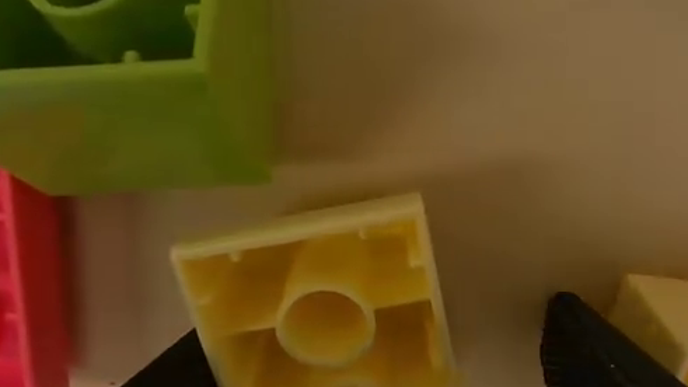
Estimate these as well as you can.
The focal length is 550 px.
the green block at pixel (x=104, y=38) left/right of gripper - Left
